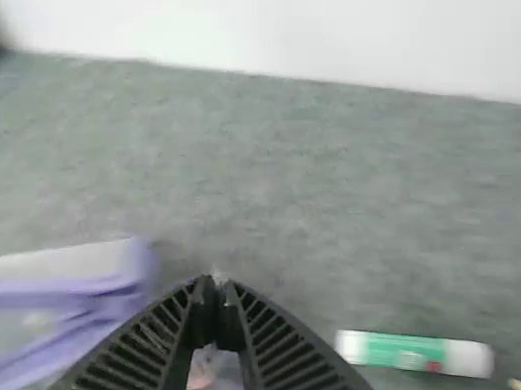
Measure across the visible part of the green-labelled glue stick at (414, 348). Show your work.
True span ≈ 1.9 cm
Endpoints: (412, 370), (416, 336)
Apparent span = √((416 - 412)² + (370 - 336)²) = 34 px
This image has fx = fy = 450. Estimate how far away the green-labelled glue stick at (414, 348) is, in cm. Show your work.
Depth = focal length · true span / apparent span = 450 · 1.9 / 34 = 25.1 cm
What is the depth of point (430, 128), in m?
0.380
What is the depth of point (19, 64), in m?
0.502
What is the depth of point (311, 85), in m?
0.427
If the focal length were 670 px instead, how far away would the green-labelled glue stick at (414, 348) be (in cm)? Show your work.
Depth = focal length · true span / apparent span = 670 · 1.9 / 34 = 37.4 cm
